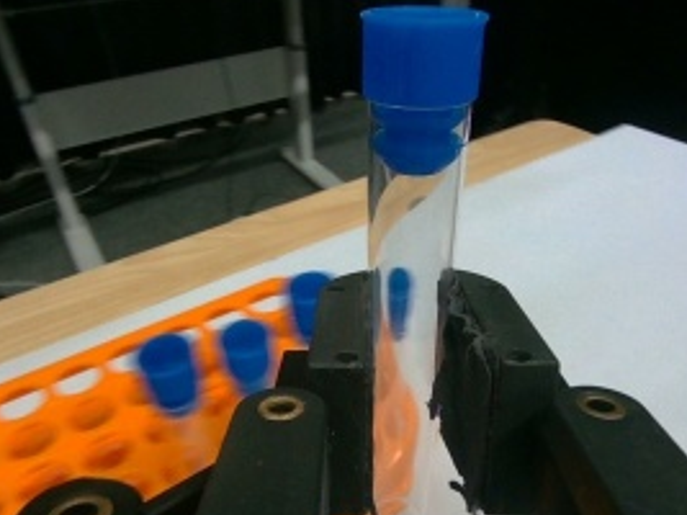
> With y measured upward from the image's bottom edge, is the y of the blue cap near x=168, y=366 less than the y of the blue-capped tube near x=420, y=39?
yes
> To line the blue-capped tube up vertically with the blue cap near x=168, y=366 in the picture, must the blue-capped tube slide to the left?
yes
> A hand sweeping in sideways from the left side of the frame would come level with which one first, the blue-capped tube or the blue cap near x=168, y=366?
the blue cap
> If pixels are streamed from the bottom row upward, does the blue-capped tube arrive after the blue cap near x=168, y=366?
yes
